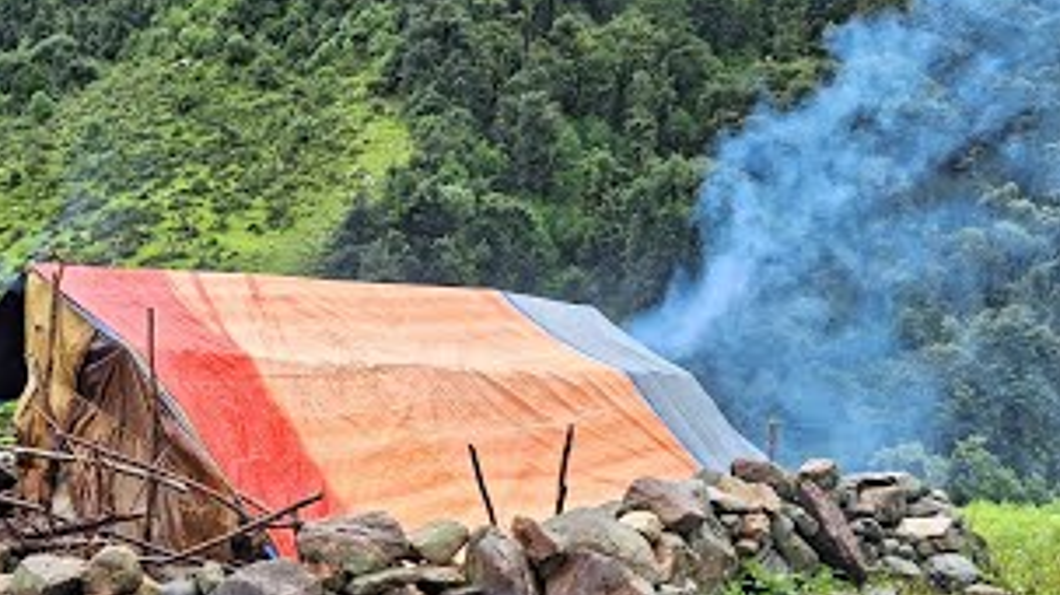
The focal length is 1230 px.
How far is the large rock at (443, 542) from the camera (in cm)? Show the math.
Edges: (408, 536), (469, 536)
Real size ≈ 35.2 cm
Size in pixels = 469 − 408 = 61 px
Depth = focal length × real size / size in pixels = 1230 × 35.2 / 61 = 709.8 cm
